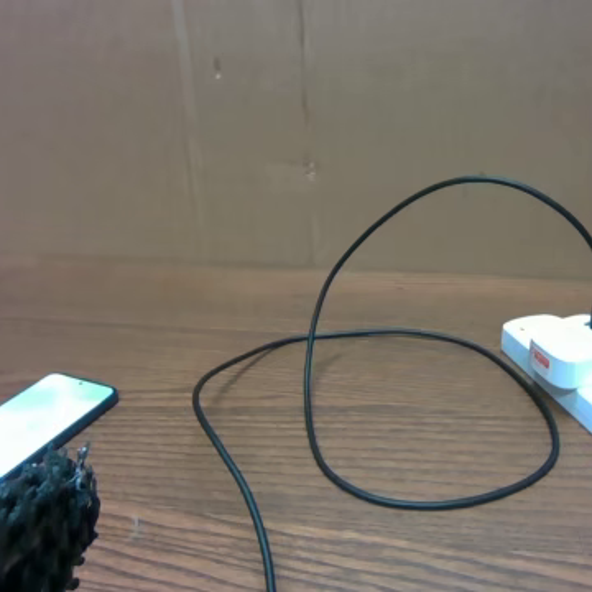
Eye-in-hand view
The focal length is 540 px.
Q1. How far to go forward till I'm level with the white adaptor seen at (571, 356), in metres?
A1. Roughly 0.25 m.

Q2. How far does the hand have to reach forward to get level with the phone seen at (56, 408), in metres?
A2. About 0.25 m along the axis.

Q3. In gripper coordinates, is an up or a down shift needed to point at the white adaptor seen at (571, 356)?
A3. You'd move down.

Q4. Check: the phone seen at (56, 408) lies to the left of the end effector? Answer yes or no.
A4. Yes

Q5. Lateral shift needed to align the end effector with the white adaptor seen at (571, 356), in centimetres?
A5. Should be 14 cm to the right.

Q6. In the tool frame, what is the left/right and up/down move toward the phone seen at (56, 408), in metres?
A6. It's 0.23 m to the left and 0.17 m down in the gripper's frame.

